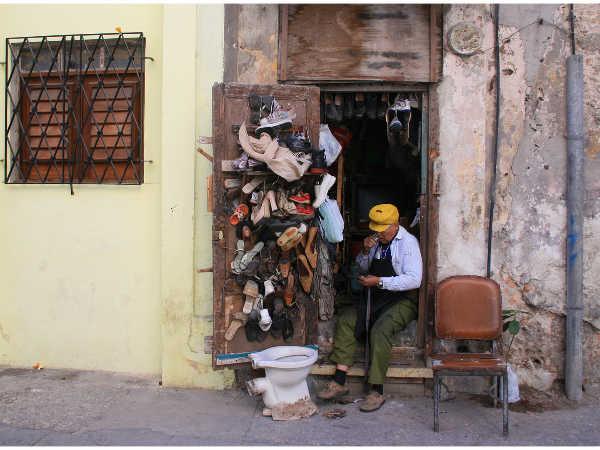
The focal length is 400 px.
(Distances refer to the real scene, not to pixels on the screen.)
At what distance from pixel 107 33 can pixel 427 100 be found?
2.95 m

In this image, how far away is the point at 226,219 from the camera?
315cm

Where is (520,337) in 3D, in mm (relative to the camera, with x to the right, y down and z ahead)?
(1831, 936, 3348)

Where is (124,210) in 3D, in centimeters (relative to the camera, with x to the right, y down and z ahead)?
(-162, -13, 368)

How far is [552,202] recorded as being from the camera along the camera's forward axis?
3.27 metres

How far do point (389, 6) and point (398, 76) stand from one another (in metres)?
0.60

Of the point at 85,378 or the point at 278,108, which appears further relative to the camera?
the point at 85,378

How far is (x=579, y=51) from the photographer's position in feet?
10.7

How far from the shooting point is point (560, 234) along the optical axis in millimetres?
3288

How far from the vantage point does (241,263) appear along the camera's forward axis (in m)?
3.09

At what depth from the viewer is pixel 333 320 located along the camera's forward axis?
364cm

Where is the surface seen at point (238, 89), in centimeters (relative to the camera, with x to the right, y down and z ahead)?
(-48, -106, 312)

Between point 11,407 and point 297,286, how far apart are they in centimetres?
245

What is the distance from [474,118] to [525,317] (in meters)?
1.70

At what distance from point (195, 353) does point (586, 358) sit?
130 inches

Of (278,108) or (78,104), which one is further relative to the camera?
(78,104)

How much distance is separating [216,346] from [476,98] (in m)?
2.92

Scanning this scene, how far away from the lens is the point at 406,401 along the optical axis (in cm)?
330

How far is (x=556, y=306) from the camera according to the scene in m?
3.31

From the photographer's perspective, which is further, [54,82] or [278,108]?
[54,82]

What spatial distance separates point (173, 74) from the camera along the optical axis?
344 cm
